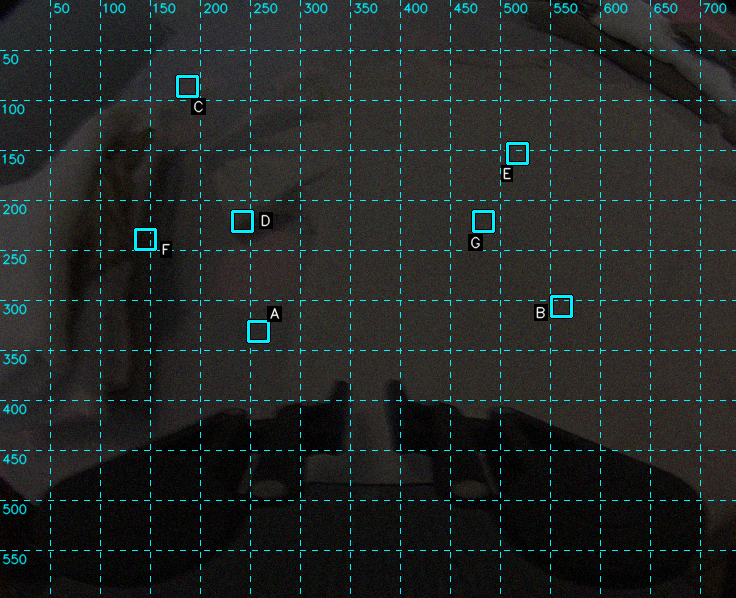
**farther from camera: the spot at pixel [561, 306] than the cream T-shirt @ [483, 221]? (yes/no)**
No

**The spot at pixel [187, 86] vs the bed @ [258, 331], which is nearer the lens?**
The bed @ [258, 331]

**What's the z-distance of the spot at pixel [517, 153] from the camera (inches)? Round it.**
10 inches

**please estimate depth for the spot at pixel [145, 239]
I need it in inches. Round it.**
10 inches

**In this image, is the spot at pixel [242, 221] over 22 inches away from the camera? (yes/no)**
No

